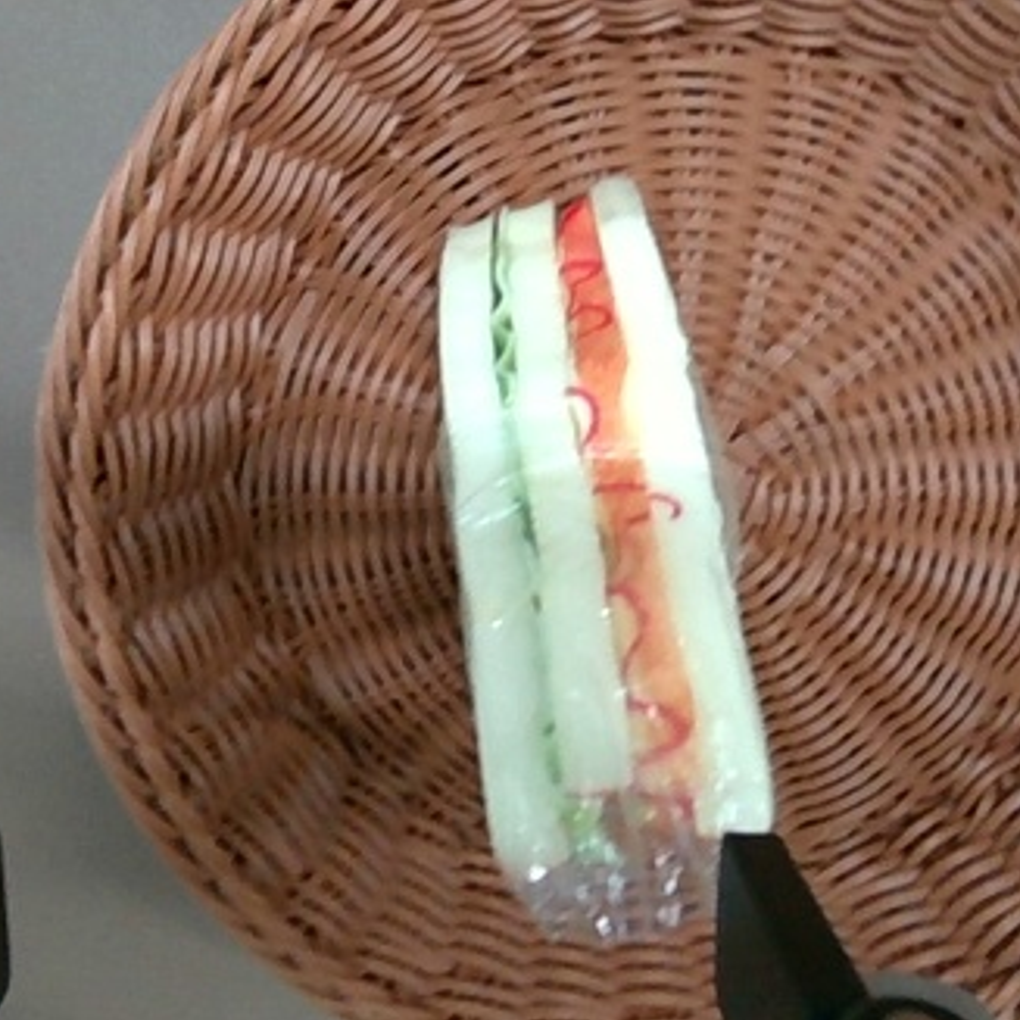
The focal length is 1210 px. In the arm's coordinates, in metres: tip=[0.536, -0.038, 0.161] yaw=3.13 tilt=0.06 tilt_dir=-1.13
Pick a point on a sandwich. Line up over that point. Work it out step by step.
Sandwich: pixel (594, 575)
Going straight down, the gripper lands at: (424, 599)
Offset right in the image ~ 0.036 m
Offset up in the image ~ 0.025 m
Image right, in the arm's axes = (cos(yaw), sin(yaw)) = (cos(3.13), sin(3.13)) = (-1.000, 0.012)
Image up, in the arm's axes = (-sin(yaw), cos(yaw)) = (-0.012, -1.000)
Move = offset right * image right + offset up * image up = 0.036 * (-1.000, 0.012) + 0.025 * (-0.012, -1.000) = (-0.036, -0.025) m
New position = tip + move = (0.536, -0.038) + (-0.036, -0.025) = (0.500, -0.063) m
Distance to move = sqrt((-0.036)**2 + (-0.025)**2) = 0.044 m
Already lined up (within 0.02 m)? 0.044 >= 0.02, so no
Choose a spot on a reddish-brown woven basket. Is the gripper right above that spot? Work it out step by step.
Reddish-brown woven basket: pixel (1015, 322)
Going straight down, the gripper lands at: (424, 599)
Offset right in the image ~ 0.146 m
Offset up in the image ~ 0.069 m
Image right, in the arm's axes = (cos(yaw), sin(yaw)) = (cos(3.13), sin(3.13)) = (-1.000, 0.012)
Image up, in the arm's axes = (-sin(yaw), cos(yaw)) = (-0.012, -1.000)
Move = offset right * image right + offset up * image up = 0.146 * (-1.000, 0.012) + 0.069 * (-0.012, -1.000) = (-0.147, -0.067) m
New position = tip + move = (0.536, -0.038) + (-0.147, -0.067) = (0.389, -0.105) m
Distance to move = sqrt((-0.147)**2 + (-0.067)**2) = 0.162 m
Lined up (within 0.02 m)? 0.162 >= 0.02, so no
